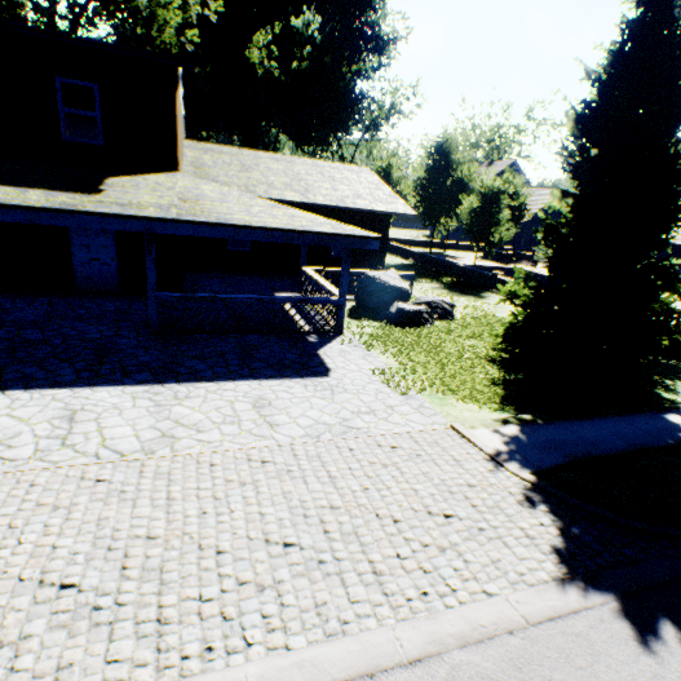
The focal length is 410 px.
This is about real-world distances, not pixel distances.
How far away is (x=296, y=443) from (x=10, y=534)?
359 cm

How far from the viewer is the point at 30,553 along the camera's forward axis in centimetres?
426

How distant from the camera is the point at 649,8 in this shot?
10037mm

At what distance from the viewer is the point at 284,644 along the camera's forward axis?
3624 mm

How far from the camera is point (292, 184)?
2020cm

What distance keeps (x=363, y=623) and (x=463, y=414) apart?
16.7 feet

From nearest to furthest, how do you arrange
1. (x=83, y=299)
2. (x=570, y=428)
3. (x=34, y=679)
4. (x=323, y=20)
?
(x=34, y=679) → (x=570, y=428) → (x=83, y=299) → (x=323, y=20)

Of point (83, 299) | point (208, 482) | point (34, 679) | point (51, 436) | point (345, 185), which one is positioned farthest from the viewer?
point (345, 185)

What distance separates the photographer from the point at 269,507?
519 cm

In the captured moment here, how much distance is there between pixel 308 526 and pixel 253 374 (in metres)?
4.70

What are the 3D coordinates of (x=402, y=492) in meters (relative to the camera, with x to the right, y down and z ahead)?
(0.87, 2.13, 5.67)

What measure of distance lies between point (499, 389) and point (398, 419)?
314cm

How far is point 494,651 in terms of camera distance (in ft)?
12.1

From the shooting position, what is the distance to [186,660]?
3.42 meters

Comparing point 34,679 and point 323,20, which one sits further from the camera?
point 323,20

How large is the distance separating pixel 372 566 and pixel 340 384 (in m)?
4.82

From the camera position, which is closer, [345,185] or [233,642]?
[233,642]

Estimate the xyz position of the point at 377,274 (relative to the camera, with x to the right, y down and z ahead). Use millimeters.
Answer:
(1385, -2374, 15022)

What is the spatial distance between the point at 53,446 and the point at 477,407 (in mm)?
7470

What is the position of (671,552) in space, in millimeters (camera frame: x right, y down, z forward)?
(4264, 2730, 5086)

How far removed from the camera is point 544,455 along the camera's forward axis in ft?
22.5

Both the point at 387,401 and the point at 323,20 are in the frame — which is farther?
the point at 323,20

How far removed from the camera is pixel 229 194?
1226 centimetres
